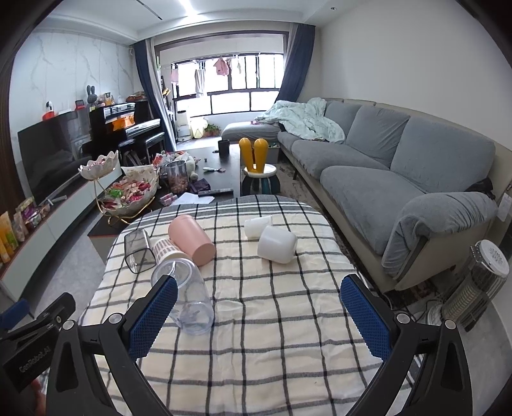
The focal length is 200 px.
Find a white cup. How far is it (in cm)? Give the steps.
Location: (278, 243)
Edge pixels: (260, 239), (295, 250)
Size in the image = √((295 − 260)² + (250 − 239)²) = 37 px
True size ≈ 6.9 cm
Depth = focal length × true size / size in the image = 200 × 6.9 / 37 = 37.3 cm
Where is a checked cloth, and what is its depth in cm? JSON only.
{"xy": [283, 348], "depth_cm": 24.4}
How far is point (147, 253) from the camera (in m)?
0.411
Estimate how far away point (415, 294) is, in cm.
74.8
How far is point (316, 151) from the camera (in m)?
1.322
